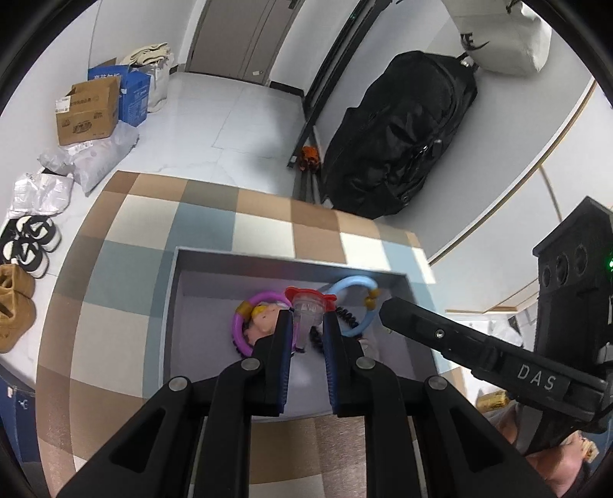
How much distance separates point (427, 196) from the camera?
1.521 feet

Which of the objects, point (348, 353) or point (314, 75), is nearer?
point (348, 353)

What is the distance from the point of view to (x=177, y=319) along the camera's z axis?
14.0 centimetres

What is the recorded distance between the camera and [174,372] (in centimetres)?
11.7

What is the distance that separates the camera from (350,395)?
0.222 feet

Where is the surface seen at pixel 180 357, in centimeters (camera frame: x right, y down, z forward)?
(-9.0, 6.8, 14.2)

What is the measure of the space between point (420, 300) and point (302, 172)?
3.087ft

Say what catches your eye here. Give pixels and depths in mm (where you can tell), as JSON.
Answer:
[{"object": "large black bag", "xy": [402, 134], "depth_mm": 363}, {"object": "purple ring", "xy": [240, 330]}, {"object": "checked tablecloth", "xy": [127, 318], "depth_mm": 137}, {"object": "grey open box", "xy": [172, 307]}, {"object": "light blue ring", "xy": [354, 285]}]

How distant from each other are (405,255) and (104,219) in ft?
1.22

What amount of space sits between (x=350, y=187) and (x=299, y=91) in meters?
2.07

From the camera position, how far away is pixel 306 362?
178 millimetres

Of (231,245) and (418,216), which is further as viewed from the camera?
(418,216)

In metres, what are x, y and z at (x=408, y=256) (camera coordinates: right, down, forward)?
(0.147, -0.006, 0.317)

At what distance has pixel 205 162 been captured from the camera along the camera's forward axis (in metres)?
0.89

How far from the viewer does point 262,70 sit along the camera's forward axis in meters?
1.67

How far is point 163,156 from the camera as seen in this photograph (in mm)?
815

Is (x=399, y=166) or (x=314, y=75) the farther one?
(x=314, y=75)

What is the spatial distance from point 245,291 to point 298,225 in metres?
0.12
